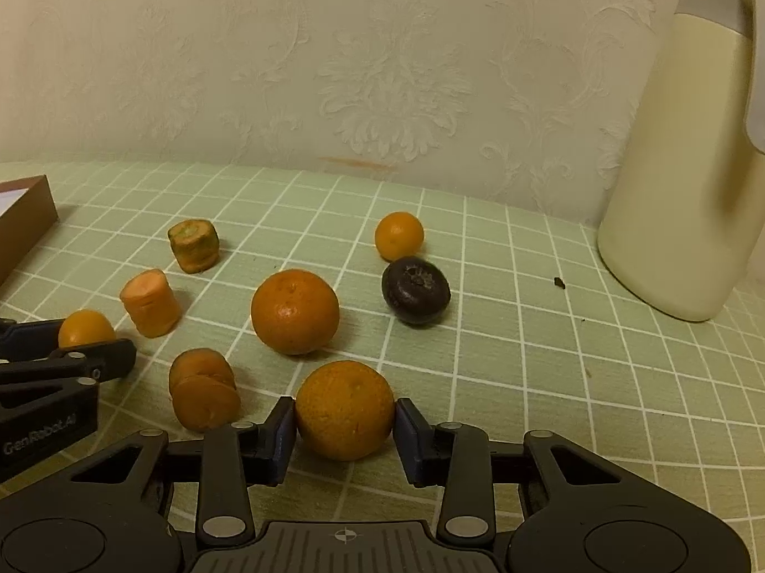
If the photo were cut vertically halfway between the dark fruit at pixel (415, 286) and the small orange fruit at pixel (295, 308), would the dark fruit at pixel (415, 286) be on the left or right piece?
right
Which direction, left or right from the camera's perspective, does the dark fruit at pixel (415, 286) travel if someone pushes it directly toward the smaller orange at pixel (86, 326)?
left
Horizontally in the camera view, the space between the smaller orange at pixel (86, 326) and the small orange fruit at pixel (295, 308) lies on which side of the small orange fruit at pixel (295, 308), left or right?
left
